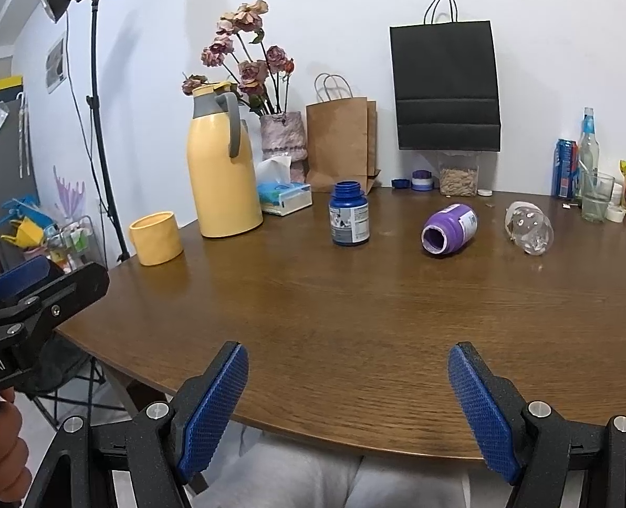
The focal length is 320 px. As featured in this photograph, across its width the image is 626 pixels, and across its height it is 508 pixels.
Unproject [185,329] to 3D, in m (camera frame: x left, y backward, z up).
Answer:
(0.153, -0.357, -0.089)

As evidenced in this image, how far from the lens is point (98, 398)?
44.19 inches

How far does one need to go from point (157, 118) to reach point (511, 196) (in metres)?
1.317

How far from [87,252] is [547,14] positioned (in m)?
2.373

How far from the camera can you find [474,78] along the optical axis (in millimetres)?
584

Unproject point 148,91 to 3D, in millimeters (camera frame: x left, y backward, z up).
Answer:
(715, -1118, 684)

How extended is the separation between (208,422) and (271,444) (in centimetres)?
30.2

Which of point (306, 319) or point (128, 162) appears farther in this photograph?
point (128, 162)

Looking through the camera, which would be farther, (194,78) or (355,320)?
(194,78)

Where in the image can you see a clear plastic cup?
(529, 229)

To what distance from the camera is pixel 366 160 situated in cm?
81.1

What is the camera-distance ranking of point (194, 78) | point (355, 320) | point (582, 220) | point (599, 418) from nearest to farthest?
point (599, 418) → point (355, 320) → point (582, 220) → point (194, 78)

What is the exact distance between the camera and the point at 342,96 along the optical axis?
852mm

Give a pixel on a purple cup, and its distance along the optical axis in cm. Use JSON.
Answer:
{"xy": [450, 229], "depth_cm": 42.0}

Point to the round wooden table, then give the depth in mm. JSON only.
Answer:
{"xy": [364, 299], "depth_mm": 374}

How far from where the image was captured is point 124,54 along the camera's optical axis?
3.587ft

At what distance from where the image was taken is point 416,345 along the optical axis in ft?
0.941

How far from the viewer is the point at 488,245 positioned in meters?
0.466

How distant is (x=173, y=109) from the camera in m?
1.106

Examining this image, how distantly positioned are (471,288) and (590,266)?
22.2 cm
